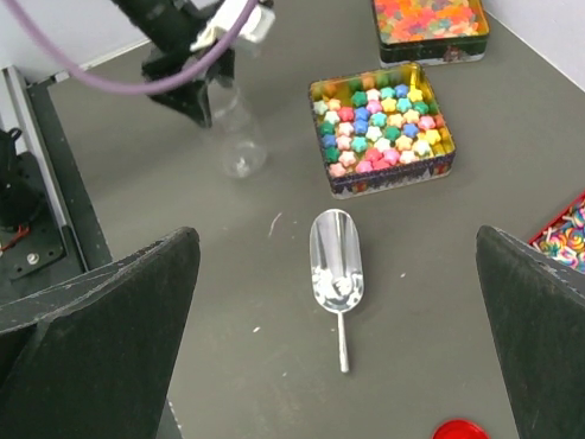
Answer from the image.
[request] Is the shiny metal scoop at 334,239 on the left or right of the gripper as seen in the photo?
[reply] left
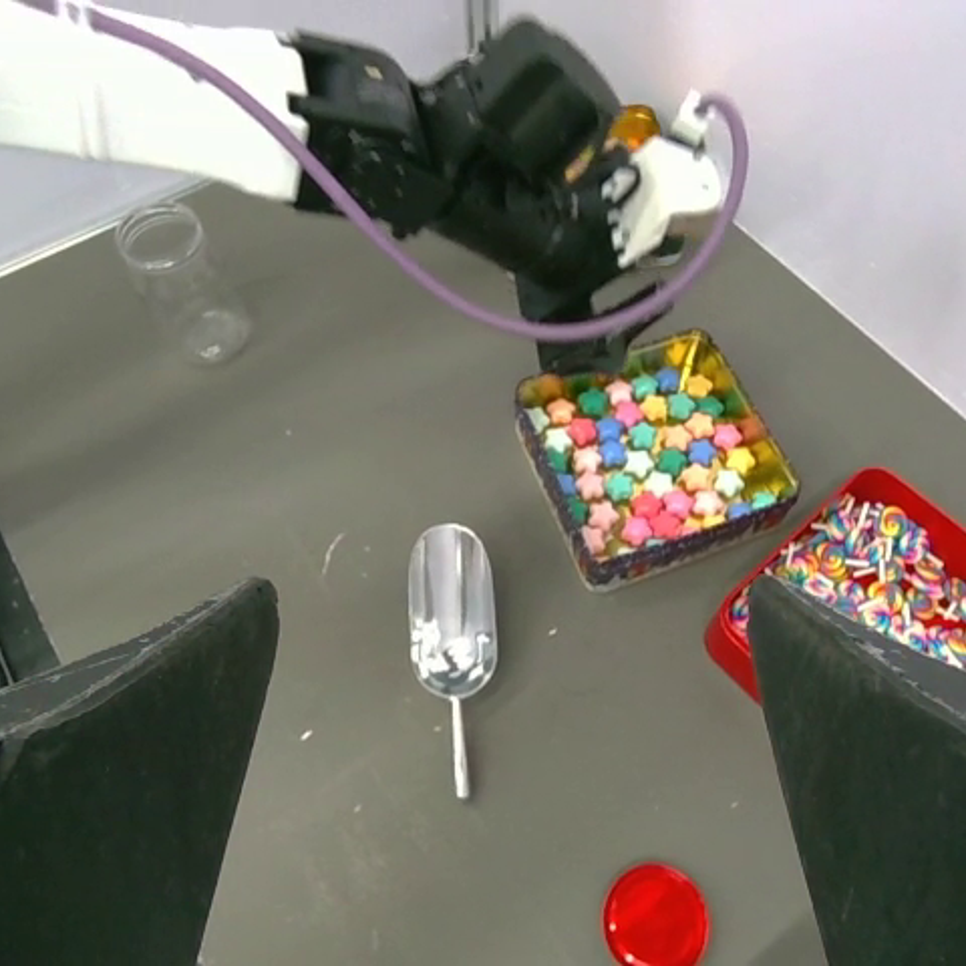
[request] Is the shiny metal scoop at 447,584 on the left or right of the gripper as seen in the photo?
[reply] left
